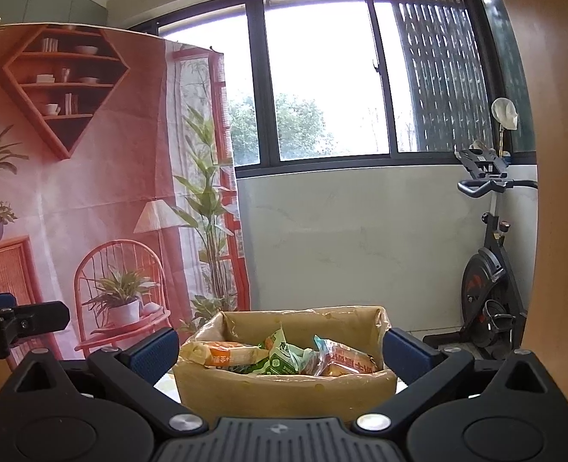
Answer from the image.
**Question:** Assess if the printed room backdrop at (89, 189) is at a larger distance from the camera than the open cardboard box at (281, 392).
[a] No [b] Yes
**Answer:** [b]

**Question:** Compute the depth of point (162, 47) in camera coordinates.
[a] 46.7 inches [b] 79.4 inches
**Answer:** [a]

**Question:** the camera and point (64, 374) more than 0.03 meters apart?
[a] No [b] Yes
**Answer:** [b]

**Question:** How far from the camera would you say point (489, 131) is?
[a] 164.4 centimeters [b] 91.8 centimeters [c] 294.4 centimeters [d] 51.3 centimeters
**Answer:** [a]

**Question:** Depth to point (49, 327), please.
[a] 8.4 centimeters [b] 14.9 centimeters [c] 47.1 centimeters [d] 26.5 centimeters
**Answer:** [b]

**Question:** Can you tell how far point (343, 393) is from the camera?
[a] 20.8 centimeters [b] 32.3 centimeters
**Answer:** [b]

